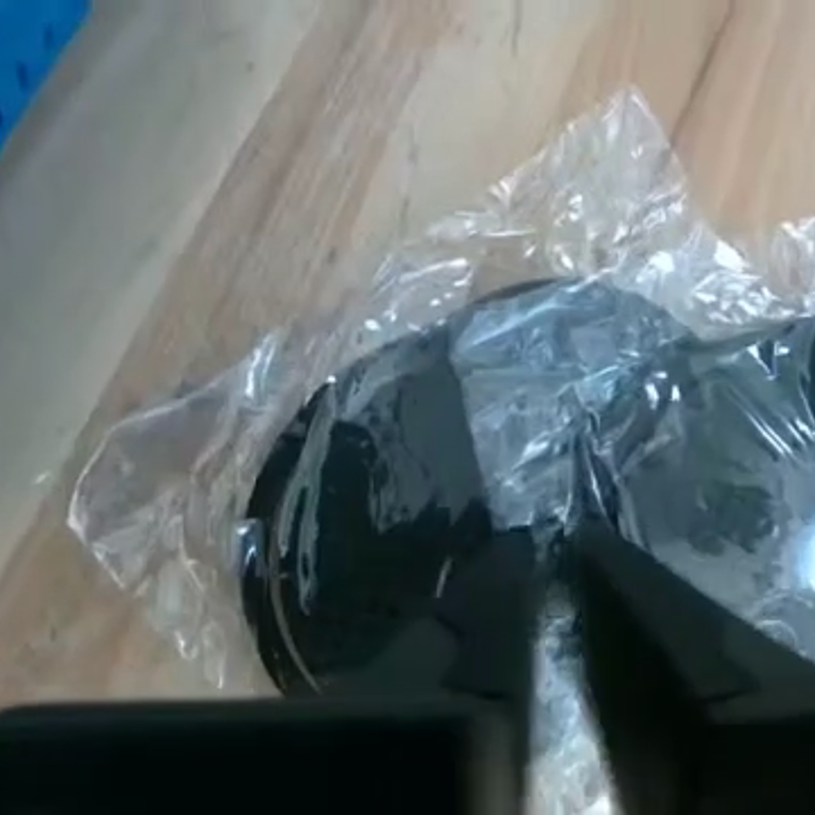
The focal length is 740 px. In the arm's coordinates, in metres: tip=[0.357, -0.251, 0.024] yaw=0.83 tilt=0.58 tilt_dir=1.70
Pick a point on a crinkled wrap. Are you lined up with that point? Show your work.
Crinkled wrap: at (641, 320)
Spot straight below the gripper: (475, 531)
Gap right in the image ≈ 0.025 m
Gap up in the image ≈ 0.038 m
Image right, in the arm's axes = (cos(yaw), sin(yaw)) = (cos(0.83), sin(0.83)) = (0.675, 0.738)
Image up, in the arm's axes = (-sin(yaw), cos(yaw)) = (-0.738, 0.675)
Move = gap right · image right + gap up · image up = 0.025 · (0.675, 0.738) + 0.038 · (-0.738, 0.675) = (-0.011, 0.044) m
Goal = tip + move = (0.357, -0.251) + (-0.011, 0.044) = (0.346, -0.207) m
Distance to move = √((-0.011)² + 0.044²) = 0.045 m
Lined up (within 0.02 m)? 0.045 ≥ 0.02, so no
